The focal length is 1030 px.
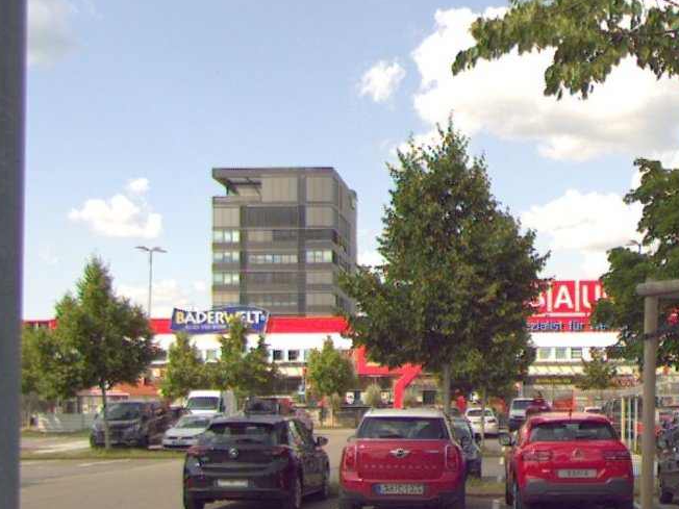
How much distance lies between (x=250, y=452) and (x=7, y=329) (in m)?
13.3

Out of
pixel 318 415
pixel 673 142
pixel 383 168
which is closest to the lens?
pixel 673 142

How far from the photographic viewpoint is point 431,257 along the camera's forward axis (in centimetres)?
1915

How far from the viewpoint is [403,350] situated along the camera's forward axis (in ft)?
65.3

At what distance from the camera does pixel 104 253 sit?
39455 mm

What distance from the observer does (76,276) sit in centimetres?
3968

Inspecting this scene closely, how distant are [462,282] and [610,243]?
4.18 m

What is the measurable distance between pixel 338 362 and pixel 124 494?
54076 mm

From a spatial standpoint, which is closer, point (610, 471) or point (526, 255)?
point (610, 471)

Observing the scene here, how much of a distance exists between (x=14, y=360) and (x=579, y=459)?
1227 centimetres

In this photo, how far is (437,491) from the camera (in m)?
13.8

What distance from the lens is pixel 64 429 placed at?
55822mm

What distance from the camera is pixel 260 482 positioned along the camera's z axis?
591 inches

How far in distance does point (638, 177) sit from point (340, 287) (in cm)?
636

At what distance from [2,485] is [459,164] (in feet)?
58.7

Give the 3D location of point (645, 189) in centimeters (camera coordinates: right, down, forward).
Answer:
(584, -122, 1922)

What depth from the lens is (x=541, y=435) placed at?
13842 millimetres

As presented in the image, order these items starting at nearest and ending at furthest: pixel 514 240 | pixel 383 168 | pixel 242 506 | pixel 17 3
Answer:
pixel 17 3
pixel 242 506
pixel 514 240
pixel 383 168

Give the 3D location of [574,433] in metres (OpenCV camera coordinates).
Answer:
(3.24, 2.35, 13.71)

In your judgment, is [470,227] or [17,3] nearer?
[17,3]

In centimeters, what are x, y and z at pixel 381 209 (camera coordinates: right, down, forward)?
(86, -80, 1999)

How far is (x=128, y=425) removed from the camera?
3953cm

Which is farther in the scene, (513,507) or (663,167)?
(663,167)
